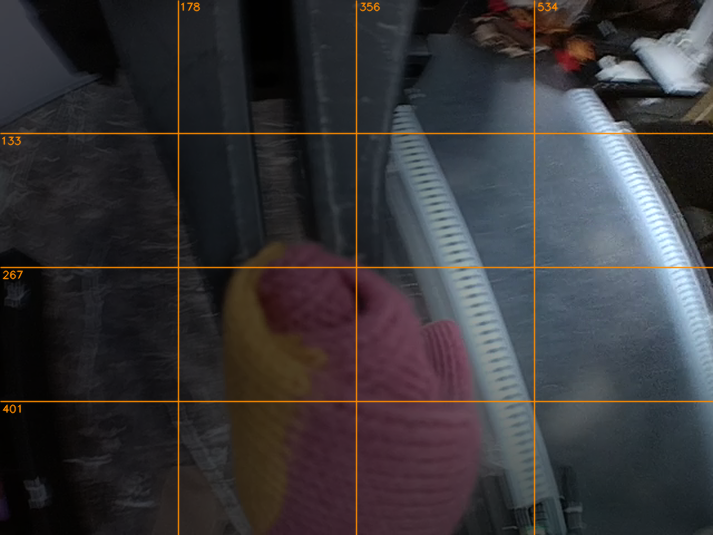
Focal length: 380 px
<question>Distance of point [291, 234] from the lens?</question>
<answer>17.1 inches.</answer>
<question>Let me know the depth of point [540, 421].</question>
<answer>14.4 inches.</answer>
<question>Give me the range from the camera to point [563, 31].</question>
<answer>22.1 inches.</answer>
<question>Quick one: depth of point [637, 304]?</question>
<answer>16.4 inches.</answer>
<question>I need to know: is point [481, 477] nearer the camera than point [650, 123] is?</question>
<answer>Yes.</answer>
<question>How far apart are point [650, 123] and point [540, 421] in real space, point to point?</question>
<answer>24.7 inches.</answer>
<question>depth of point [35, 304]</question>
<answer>14.3 inches.</answer>
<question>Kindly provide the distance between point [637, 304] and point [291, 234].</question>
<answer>18.5 inches.</answer>
